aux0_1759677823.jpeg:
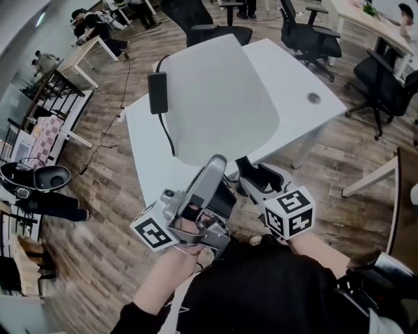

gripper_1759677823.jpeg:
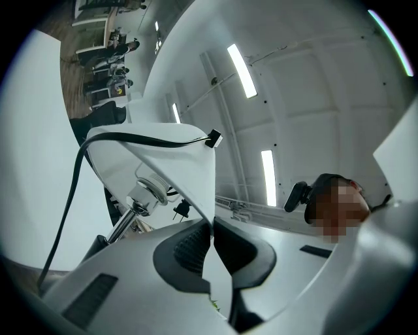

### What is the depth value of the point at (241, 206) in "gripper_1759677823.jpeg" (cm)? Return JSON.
{"value_cm": 310}

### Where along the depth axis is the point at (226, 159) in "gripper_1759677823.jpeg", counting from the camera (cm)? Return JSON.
{"value_cm": 321}

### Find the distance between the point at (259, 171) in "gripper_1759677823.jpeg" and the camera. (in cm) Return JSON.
{"value_cm": 269}

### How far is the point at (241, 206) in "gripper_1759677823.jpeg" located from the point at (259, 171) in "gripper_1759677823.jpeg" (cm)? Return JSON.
{"value_cm": 131}

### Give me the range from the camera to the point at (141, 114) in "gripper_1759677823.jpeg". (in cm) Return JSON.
{"value_cm": 340}

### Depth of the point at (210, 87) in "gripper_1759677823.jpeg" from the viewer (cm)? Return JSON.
{"value_cm": 262}

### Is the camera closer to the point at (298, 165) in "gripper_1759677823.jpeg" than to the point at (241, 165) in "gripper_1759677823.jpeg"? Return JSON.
{"value": true}

